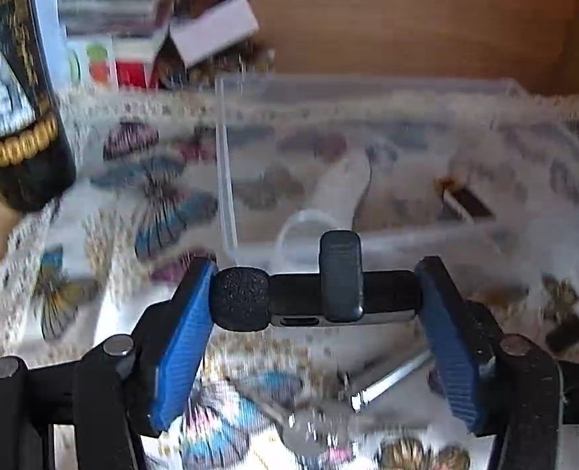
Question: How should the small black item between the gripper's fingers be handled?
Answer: It should be held with gentle, steady pressure so that it is neither crushed nor dropped.

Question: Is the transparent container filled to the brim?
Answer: No, most of the space inside the container is empty.

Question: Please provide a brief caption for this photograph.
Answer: Gripper above a butterfly-patterned surface

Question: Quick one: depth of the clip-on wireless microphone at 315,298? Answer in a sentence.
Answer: The camera's distance to the clip-on wireless microphone at 315,298 comes out to 4.3 inches.

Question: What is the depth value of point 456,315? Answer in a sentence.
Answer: From the viewpoint of this photo, point 456,315 is 3.3 inches away.

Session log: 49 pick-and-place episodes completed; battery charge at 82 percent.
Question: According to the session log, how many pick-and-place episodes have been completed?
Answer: 49 episodes

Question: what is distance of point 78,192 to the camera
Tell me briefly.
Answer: Along the camera's viewing axis, point 78,192 is 10.3 inches out.

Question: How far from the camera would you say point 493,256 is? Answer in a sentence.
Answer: From where the picture was taken, point 493,256 is about 10.2 inches away.

